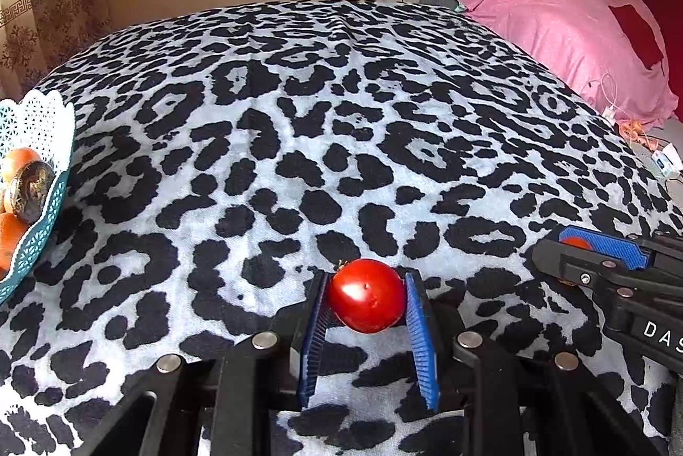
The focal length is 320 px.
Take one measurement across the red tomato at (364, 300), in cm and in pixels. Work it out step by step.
Actual span ~ 2.7 cm
Edge pixels: (352, 329), (382, 262)
Span in pixels = sqrt((382 - 352)**2 + (329 - 262)**2) = 73 px
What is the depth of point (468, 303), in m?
0.157
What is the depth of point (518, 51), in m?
0.429
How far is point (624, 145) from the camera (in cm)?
29.6
